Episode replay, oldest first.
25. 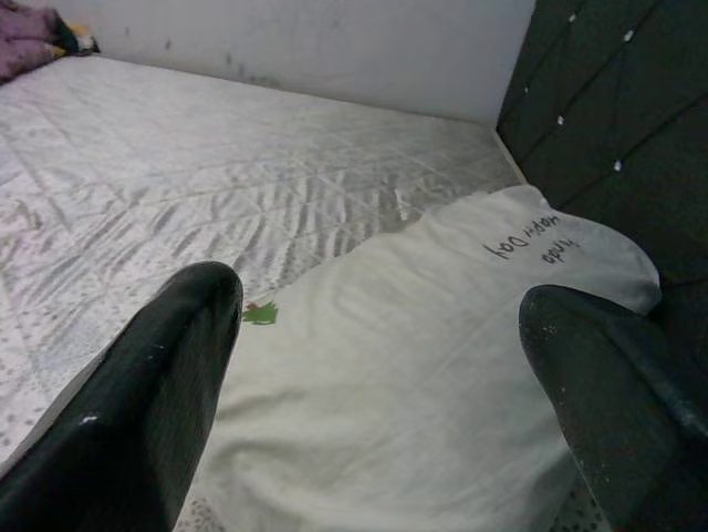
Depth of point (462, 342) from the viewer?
39 centimeters
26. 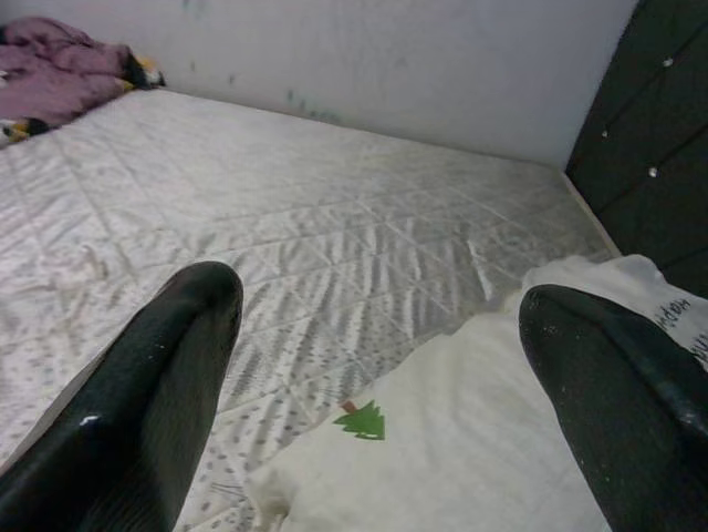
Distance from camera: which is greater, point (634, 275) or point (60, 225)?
Point (60, 225)
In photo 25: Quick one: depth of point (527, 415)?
36 centimeters
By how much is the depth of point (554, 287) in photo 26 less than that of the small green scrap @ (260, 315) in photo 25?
33 centimeters
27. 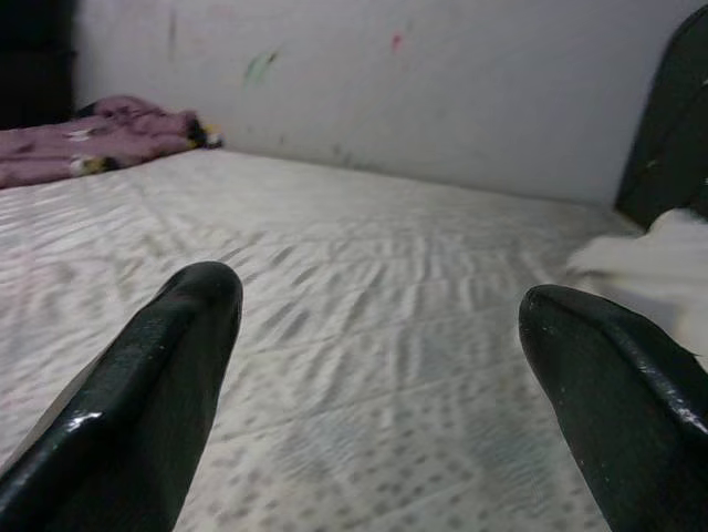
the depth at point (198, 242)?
70 centimeters
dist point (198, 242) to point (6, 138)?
85 centimeters
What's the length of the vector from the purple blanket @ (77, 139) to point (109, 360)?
143 centimeters
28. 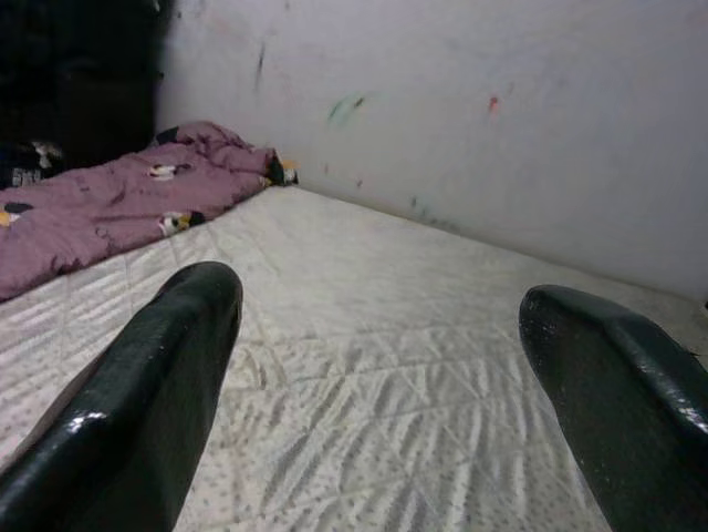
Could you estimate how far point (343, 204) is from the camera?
141 centimeters
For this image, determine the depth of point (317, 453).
55 centimeters
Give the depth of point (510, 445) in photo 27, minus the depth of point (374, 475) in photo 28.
-18 centimeters
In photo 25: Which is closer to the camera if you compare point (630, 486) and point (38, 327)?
Point (630, 486)
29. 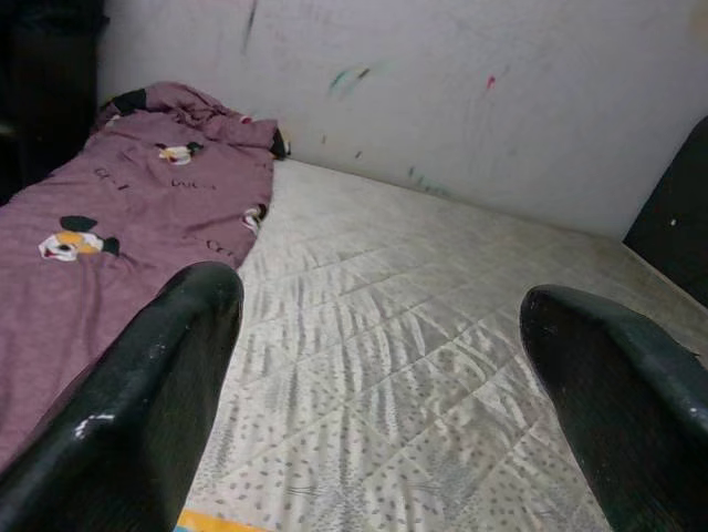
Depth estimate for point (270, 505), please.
46 centimeters
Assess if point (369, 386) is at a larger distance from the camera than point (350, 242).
Nope
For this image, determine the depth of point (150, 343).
7 centimeters
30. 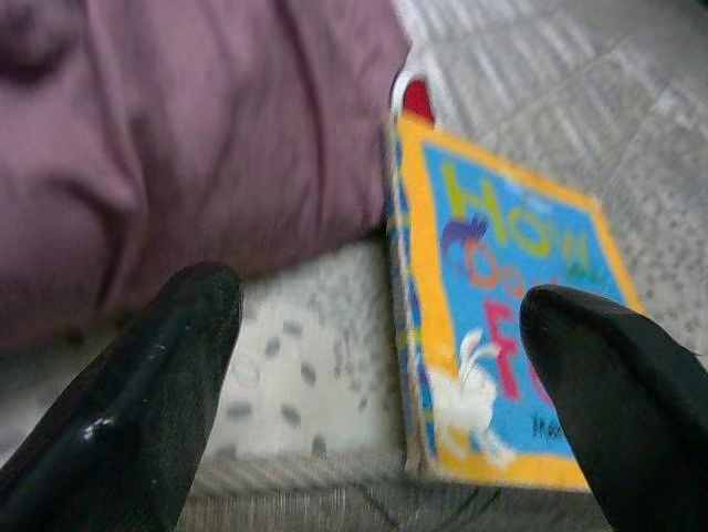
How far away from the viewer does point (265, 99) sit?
13 centimeters
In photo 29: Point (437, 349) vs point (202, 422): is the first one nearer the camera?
Nope
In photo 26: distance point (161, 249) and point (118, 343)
70 centimeters
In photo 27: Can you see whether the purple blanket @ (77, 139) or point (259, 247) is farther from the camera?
The purple blanket @ (77, 139)
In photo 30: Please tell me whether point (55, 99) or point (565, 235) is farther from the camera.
Point (565, 235)
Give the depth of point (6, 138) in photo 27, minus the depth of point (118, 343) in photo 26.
108 centimeters
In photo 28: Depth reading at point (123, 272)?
84 centimeters
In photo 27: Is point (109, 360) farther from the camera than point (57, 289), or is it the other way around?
Point (57, 289)
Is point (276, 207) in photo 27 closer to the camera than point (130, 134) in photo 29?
Yep
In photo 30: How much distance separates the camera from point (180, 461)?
7 centimeters
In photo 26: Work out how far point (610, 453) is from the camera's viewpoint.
7 centimeters
